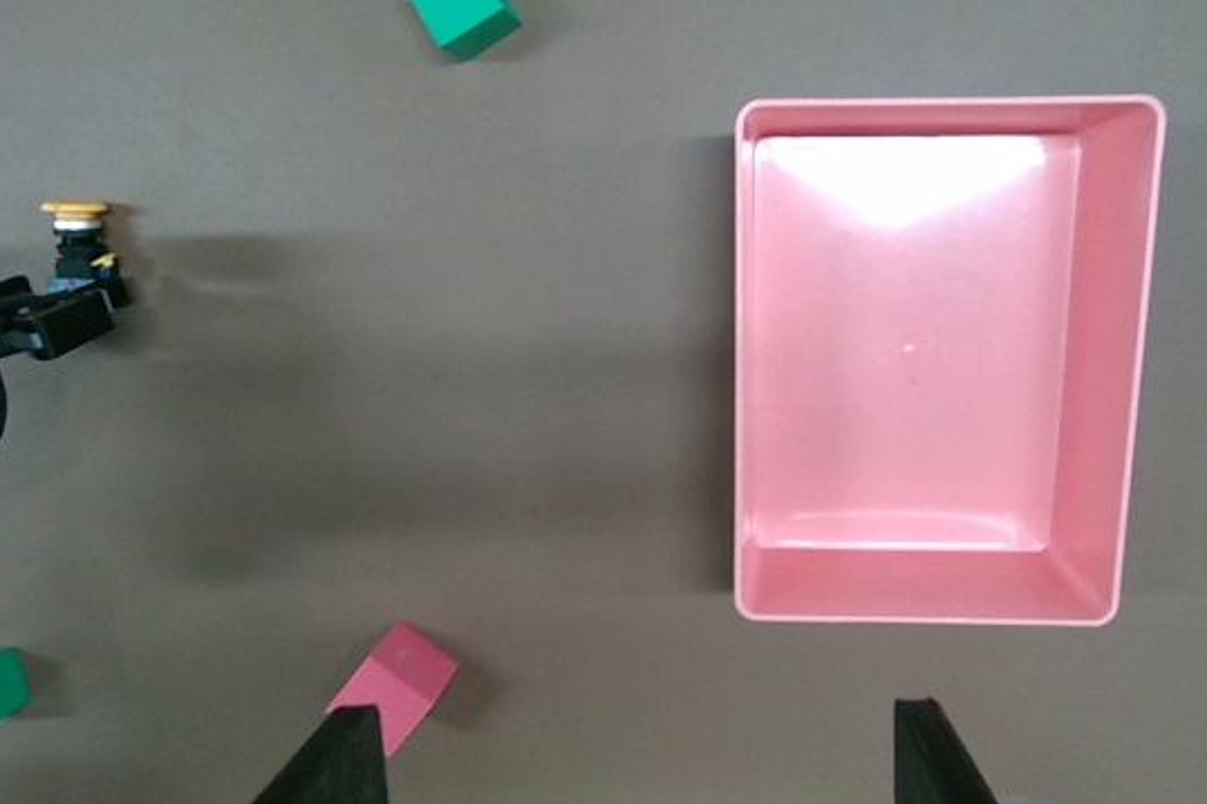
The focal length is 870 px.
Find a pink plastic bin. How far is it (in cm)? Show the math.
Position in the image: (943, 254)
Edges: (738, 358), (1141, 360)
Size in pixels = √((1141 − 738)² + (360 − 358)²) = 403 px
Physical size ≈ 26.0 cm
Distance from the camera = focal length × physical size / size in pixels = 870 × 26.0 / 403 = 56.1 cm
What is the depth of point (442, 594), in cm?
68.2
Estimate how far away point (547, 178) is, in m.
0.609
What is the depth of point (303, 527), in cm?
67.9
